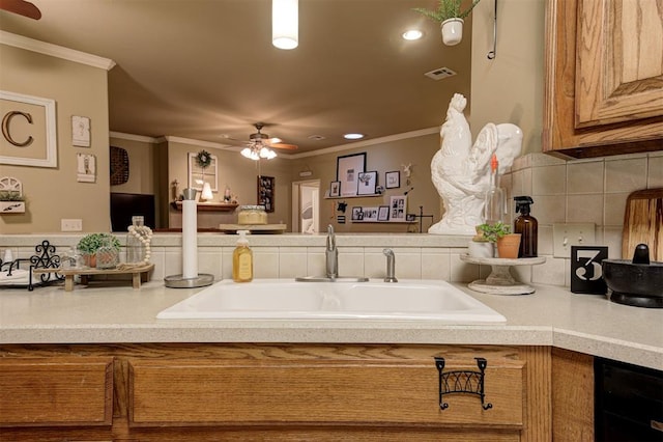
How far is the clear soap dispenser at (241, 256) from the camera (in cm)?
128.9
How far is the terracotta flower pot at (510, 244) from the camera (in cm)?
115.9
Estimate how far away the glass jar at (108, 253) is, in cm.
128.9
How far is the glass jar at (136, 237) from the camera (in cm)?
139.3
